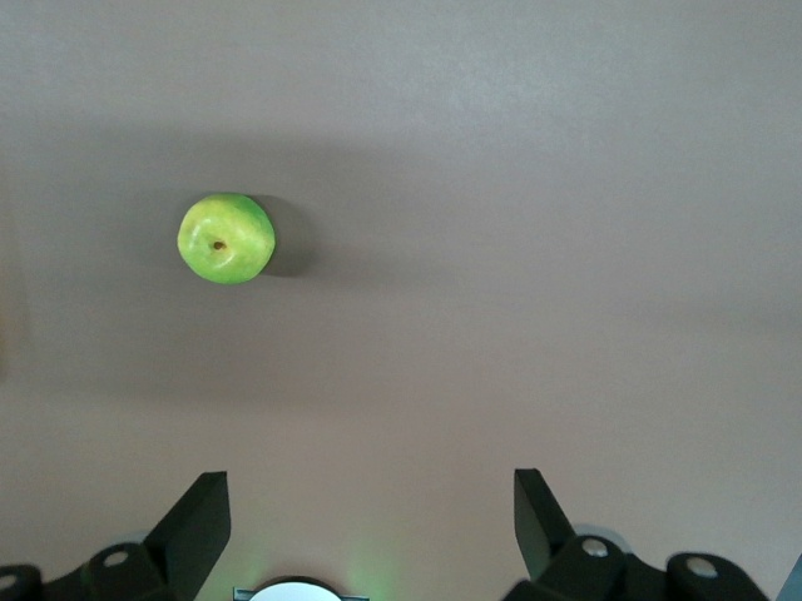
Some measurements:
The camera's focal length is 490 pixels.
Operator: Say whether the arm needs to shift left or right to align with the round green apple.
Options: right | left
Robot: left
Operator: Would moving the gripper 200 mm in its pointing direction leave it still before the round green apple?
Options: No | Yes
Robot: Yes
